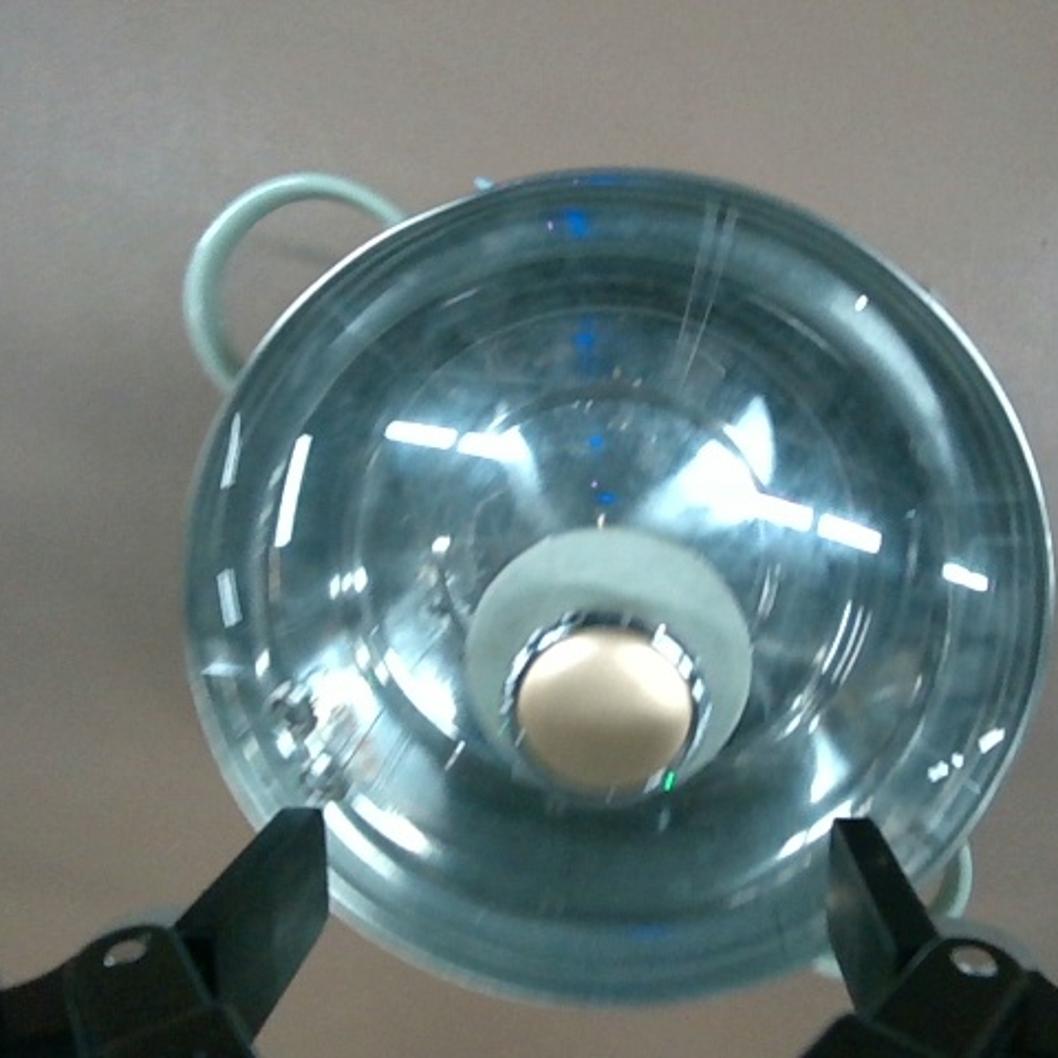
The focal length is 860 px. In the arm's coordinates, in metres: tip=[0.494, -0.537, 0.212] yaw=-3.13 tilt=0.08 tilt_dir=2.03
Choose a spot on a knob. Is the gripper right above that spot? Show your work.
Knob: at (607, 702)
Spot straight below the gripper: (582, 807)
Gap right in the picture ~ 0.006 m
Gap up in the picture ~ 0.025 m
Picture right, in the arm's axes = (cos(yaw), sin(yaw)) = (cos(-3.13), sin(-3.13)) = (-1.000, -0.012)
Picture up, in the arm's axes = (-sin(yaw), cos(yaw)) = (0.012, -1.000)
Move = gap right * picture right + gap up * picture up = 0.006 * (-1.000, -0.012) + 0.025 * (0.012, -1.000) = (-0.006, -0.025) m
Goal = tip + move = (0.494, -0.537) + (-0.006, -0.025) = (0.488, -0.562) m
Distance to move = sqrt((-0.006)**2 + (-0.025)**2) = 0.026 m
Lined up (within 0.02 m)? 0.026 >= 0.02, so no
